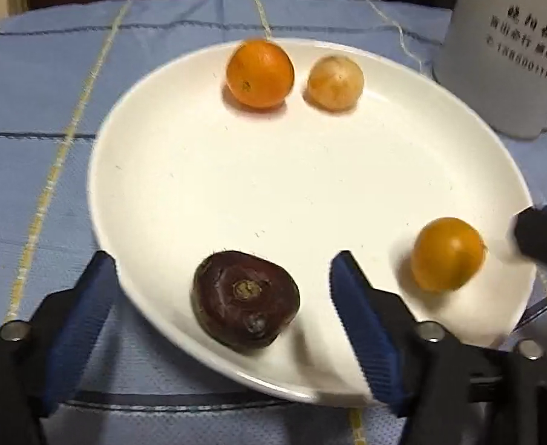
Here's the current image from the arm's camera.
Checking: how far is point (91, 439) from my camera right now (cm)? Say it as you would aloud. -> twelve centimetres
how far behind point (28, 344), depth-wise, is point (157, 316) (cm)? Say it as you would aloud. -> six centimetres
Estimate how far point (371, 433) lies from point (157, 316) in the physical scene. I need it in cm. Say it as you would aloud. -> eleven centimetres
is point (371, 433) behind point (337, 395) depth-wise
True or false? -> true
